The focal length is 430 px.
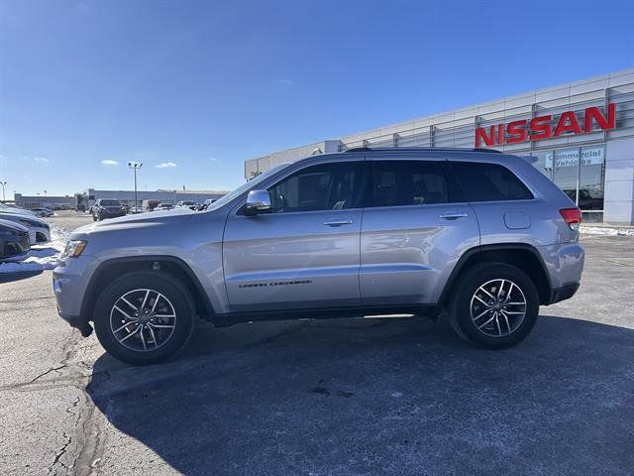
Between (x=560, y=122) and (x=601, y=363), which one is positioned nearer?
(x=601, y=363)

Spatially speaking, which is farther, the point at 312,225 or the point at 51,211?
the point at 51,211

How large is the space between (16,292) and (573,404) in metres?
8.18

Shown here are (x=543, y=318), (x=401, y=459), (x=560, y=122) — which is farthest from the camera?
(x=560, y=122)

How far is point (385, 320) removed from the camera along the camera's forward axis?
5.31m

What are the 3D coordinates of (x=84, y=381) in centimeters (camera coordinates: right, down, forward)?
(-200, 123, 373)

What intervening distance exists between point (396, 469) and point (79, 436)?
6.73 feet

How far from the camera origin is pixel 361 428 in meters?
2.88

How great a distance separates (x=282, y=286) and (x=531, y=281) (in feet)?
8.15

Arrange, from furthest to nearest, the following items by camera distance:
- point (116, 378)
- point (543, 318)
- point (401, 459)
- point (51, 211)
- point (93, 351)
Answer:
point (51, 211) → point (543, 318) → point (93, 351) → point (116, 378) → point (401, 459)

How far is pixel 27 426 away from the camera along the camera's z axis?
117 inches

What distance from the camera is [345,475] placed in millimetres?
2404

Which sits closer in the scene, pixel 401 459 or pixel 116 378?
pixel 401 459

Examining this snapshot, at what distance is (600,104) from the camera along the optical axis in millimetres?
18312

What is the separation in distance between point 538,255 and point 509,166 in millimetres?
954

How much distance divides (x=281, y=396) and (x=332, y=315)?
100 cm

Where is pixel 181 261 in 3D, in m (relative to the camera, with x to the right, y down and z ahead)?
(-1.20, 0.21, 3.86)

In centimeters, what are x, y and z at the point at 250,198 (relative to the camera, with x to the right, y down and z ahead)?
(-58, -34, 378)

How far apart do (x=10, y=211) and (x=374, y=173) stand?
41.5 feet

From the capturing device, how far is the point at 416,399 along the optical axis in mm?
3285

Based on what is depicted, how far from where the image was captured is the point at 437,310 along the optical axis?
4.27 m

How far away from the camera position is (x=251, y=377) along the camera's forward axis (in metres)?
3.73

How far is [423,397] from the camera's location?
332 cm
